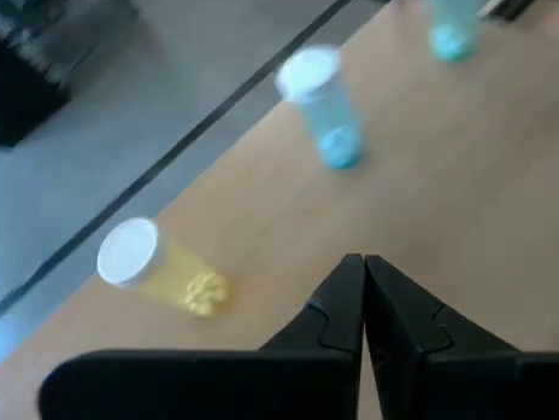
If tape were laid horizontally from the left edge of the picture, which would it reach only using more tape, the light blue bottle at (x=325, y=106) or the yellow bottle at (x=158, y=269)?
The light blue bottle.
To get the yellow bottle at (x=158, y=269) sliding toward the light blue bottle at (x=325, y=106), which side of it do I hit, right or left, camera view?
Left.
